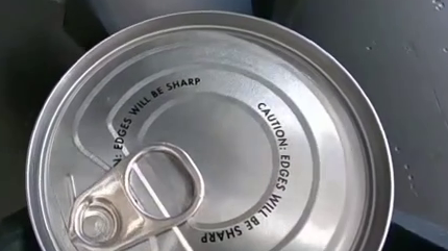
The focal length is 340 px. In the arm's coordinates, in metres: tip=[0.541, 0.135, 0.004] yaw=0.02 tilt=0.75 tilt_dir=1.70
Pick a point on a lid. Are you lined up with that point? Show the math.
Lid: at (205, 84)
Going straight down, the gripper lands at: (208, 206)
Gap right in the image: about 0.001 m
Gap up in the image: about 0.026 m
Image right, in the arm's axes = (cos(yaw), sin(yaw)) = (cos(0.02), sin(0.02)) = (1.000, 0.020)
Image up, in the arm's axes = (-sin(yaw), cos(yaw)) = (-0.020, 1.000)
Move = gap right * image right + gap up * image up = 0.001 * (1.000, 0.020) + 0.026 * (-0.020, 1.000) = (0.000, 0.026) m
New position = tip + move = (0.541, 0.135) + (0.000, 0.026) = (0.541, 0.161) m
Distance to move = sqrt(0.000^2 + 0.026^2) = 0.026 m
Lined up (within 0.02 m)? 0.026 >= 0.02, so no
